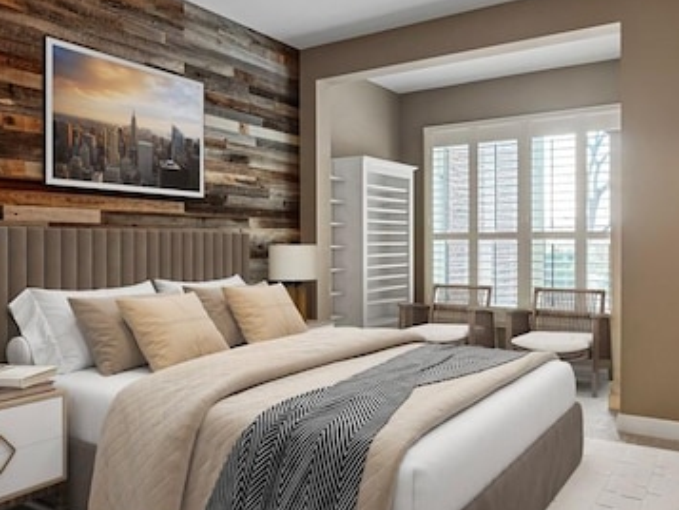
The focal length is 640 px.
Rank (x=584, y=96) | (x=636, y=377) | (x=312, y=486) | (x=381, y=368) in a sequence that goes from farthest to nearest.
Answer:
(x=584, y=96)
(x=636, y=377)
(x=381, y=368)
(x=312, y=486)

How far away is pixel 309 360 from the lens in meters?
3.05

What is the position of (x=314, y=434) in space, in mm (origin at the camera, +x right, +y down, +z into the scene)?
(-81, 596, 2129)

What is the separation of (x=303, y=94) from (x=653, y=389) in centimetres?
355

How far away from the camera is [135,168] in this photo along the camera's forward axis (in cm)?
403

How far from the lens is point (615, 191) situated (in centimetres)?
552

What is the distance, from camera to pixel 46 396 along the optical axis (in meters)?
2.72

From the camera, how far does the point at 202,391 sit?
2.48 meters

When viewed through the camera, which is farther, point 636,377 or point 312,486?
point 636,377

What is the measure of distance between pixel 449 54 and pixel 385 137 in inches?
85.5

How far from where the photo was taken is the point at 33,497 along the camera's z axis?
270 centimetres

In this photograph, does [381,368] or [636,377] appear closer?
[381,368]

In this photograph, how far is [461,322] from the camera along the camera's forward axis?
620 centimetres

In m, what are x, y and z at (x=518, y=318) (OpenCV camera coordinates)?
(1.70, 0.60, 6.01)

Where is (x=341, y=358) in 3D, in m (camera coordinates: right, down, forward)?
(0.01, 0.52, 3.24)

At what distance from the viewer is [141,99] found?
4069mm

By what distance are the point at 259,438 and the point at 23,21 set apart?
2.68 meters

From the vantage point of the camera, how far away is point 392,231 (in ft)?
20.8

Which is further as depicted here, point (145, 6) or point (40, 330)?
point (145, 6)

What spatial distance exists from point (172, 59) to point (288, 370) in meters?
2.51

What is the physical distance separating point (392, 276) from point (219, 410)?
13.3 feet

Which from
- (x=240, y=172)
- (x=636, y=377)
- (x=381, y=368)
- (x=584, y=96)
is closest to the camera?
(x=381, y=368)

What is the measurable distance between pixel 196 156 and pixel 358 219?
1.85 metres
